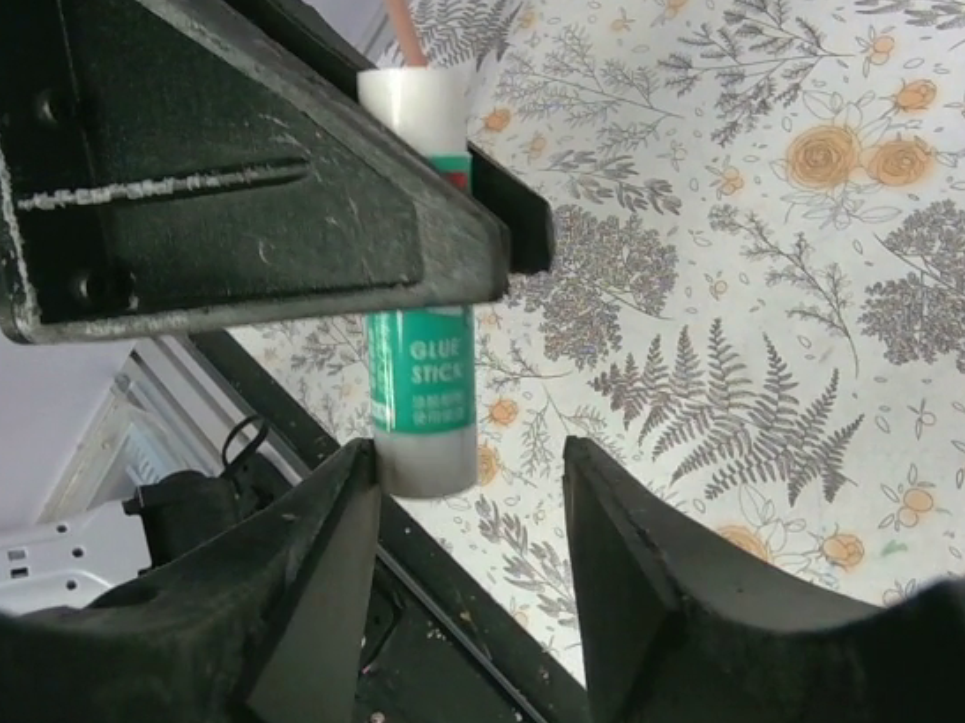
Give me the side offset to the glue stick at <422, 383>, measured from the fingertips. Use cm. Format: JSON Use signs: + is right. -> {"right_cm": -0.8}
